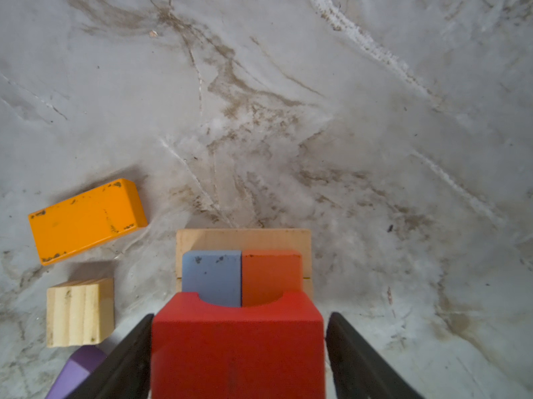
For the tan wood block at pixel [80, 302] to reach the location of the orange block at pixel [102, 213], what distances along the camera's left/right, up/down and forward/back are needed?
A. right by 1 cm, down by 5 cm and forward by 0 cm
B. right by 1 cm, up by 5 cm and forward by 0 cm
B

hey, in this photo is the orange block at pixel [102, 213] on the left or right side of the red block at pixel [225, 352]?
A. left
B. right
A

Is the orange block at pixel [102, 213] narrow enough to fit between fingers with a 5.7 cm opening?
A. No
B. Yes
B

What is the depth of the red block at pixel [225, 352] relative to the orange block at pixel [102, 213], as seen from the camera: farther or closer?
A. farther
B. closer
B

To put the red block at pixel [225, 352] at the orange block at pixel [102, 213], which way in the frame must it move? Choose up or down.
A. down
B. up
B

